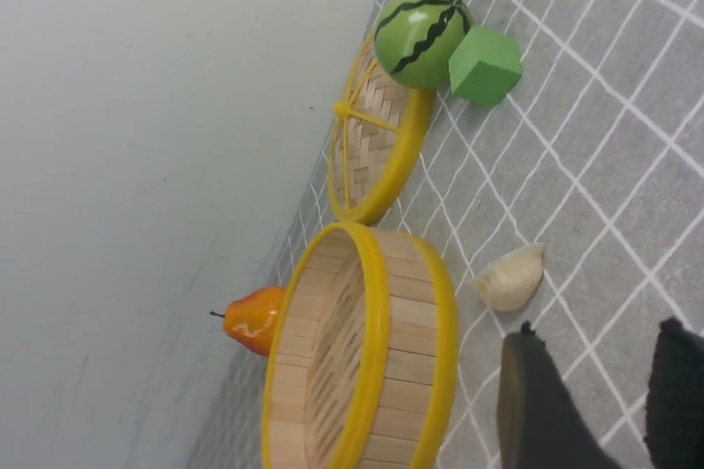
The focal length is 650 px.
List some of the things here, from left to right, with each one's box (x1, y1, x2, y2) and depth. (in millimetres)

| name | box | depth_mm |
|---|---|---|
| orange pear | [210, 287, 286, 357] | 709 |
| bamboo steamer basket | [262, 222, 458, 469] | 407 |
| bamboo steamer basket | [328, 34, 436, 226] | 581 |
| green cube | [448, 26, 523, 107] | 423 |
| garlic clove | [471, 243, 545, 312] | 365 |

